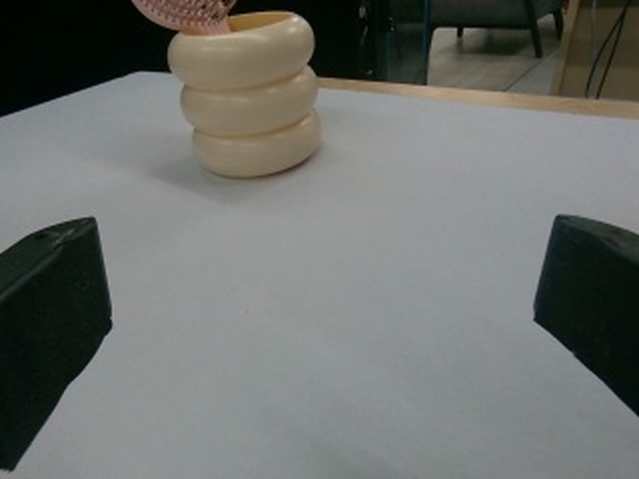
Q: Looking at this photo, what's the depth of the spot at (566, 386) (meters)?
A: 0.159 m or so.
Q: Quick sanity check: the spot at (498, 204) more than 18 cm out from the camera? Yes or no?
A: Yes
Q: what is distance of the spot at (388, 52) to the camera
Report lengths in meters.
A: Maybe 1.654 m.
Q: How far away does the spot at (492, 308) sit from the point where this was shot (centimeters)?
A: Close to 19.3 cm.
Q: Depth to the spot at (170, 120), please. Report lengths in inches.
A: Depth: 17.8 in.
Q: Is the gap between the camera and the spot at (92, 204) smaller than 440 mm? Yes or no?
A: Yes
